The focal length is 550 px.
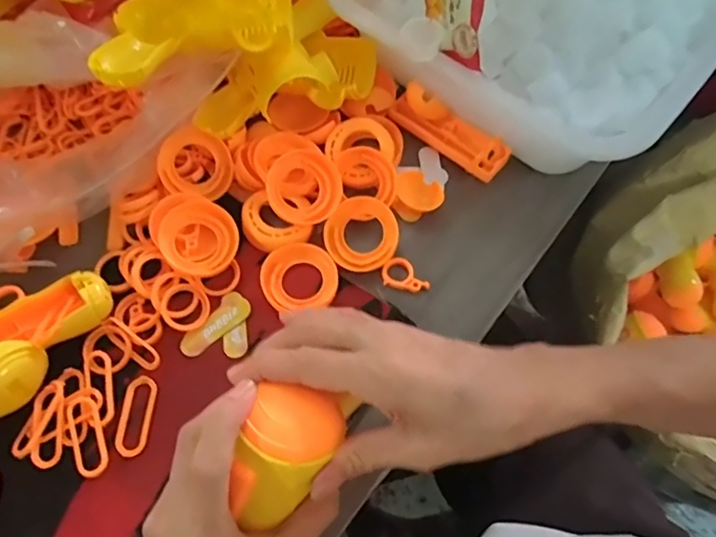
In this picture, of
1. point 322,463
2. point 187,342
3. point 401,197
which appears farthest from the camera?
point 401,197

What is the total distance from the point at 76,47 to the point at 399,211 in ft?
0.858

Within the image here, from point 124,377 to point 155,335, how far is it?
0.036 metres

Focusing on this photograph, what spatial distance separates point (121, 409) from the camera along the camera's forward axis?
381 mm

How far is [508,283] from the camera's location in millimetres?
434

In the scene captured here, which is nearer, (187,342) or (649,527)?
(187,342)

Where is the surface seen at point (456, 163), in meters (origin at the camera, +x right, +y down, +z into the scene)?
(0.085, -0.090, 0.470)

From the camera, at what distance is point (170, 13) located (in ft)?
1.383

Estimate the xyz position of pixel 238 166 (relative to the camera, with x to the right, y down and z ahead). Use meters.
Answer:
(-0.096, -0.082, 0.441)

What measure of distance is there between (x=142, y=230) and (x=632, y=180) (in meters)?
0.573

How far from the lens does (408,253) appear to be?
0.439 m

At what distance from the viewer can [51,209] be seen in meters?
0.436

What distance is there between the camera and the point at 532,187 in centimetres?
46.7

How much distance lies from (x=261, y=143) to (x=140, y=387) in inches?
8.41

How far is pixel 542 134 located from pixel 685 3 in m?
0.158

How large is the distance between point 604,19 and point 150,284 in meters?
0.404

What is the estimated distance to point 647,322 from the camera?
67.0cm

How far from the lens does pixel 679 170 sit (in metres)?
0.653

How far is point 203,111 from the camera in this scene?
1.616ft

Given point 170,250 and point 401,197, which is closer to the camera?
point 170,250

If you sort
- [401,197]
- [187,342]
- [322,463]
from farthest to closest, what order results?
[401,197]
[187,342]
[322,463]

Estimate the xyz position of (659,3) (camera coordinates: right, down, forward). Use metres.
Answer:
(0.231, -0.203, 0.421)
